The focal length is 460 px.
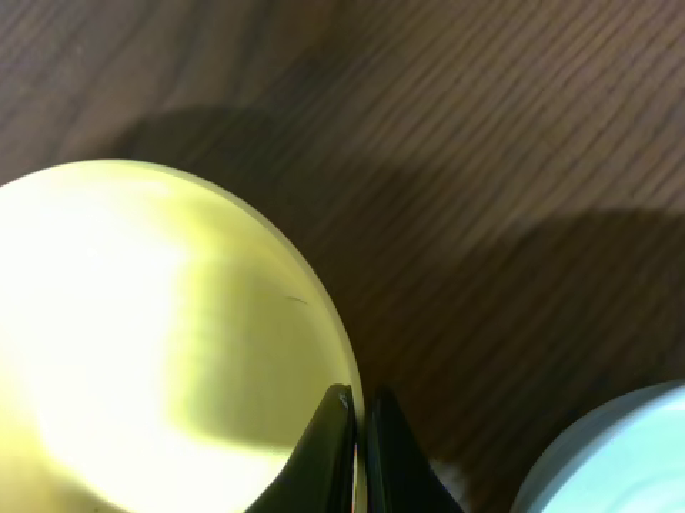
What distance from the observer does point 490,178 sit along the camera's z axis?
0.409ft

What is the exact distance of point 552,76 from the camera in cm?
12.5

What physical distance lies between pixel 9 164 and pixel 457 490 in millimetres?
172

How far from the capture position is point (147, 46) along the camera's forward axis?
0.496ft

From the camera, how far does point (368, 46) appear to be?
0.14 metres

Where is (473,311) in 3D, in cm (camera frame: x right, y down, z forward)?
(3.5, 1.5, 12.2)

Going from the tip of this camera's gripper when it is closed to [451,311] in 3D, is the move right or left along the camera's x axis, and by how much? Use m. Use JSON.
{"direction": "right", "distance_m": 0.027}

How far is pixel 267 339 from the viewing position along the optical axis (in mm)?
124

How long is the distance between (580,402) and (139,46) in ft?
0.55

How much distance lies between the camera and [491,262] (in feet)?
0.40

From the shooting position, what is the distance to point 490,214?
0.12 metres

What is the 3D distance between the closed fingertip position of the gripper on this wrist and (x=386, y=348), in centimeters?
3.3

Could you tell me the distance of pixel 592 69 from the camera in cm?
12.3

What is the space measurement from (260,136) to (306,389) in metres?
0.07

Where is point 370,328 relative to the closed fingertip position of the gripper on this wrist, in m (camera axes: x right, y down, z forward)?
(0.005, -0.015, 0.032)

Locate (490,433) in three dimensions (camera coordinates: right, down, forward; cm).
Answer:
(3.8, 4.6, 11.7)

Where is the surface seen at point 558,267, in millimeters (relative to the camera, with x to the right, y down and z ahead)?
(56, 3, 119)

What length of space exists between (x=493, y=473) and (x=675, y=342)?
56mm

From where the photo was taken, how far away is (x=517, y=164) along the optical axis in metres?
0.12

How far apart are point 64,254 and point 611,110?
0.484 feet

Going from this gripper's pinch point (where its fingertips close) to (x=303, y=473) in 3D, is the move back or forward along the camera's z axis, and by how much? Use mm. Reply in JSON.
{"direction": "back", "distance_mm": 35}

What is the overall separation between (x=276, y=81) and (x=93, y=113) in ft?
0.21
